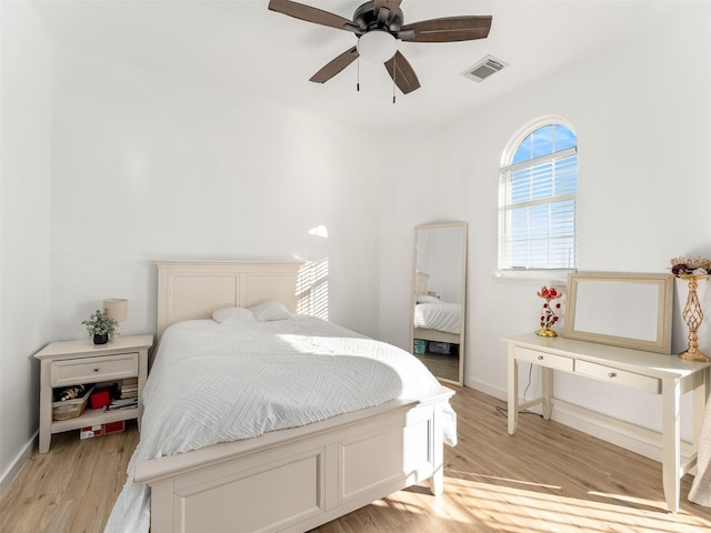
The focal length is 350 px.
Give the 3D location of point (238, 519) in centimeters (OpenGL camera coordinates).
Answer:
(-46, -100, -139)

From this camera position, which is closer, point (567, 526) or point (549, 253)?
point (567, 526)

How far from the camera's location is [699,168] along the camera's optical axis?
218 cm

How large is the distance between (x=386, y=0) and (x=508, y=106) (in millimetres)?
2010

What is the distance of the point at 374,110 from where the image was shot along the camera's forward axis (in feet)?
12.6

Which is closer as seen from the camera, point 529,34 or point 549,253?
point 529,34

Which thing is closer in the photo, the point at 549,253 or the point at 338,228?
the point at 549,253

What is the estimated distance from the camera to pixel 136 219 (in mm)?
3057

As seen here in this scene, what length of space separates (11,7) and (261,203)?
2.11 metres

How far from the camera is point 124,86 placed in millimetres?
3027

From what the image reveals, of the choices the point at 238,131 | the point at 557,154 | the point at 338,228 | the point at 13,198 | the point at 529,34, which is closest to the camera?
the point at 13,198

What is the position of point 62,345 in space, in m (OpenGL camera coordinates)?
(-2.15, -0.58, -2.58)

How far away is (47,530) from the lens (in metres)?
1.64

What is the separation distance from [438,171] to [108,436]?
3886 millimetres

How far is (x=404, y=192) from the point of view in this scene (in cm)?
440

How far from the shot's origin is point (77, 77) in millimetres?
2848

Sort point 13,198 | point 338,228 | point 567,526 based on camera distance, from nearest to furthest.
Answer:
point 567,526
point 13,198
point 338,228

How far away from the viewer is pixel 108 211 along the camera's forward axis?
9.66 feet

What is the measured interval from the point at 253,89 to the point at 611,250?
3.39m

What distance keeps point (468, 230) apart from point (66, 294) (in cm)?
366

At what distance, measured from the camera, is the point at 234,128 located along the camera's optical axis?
139 inches

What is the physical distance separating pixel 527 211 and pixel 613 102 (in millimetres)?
1018

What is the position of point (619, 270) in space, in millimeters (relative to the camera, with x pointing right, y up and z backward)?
(1904, -28, -2539)
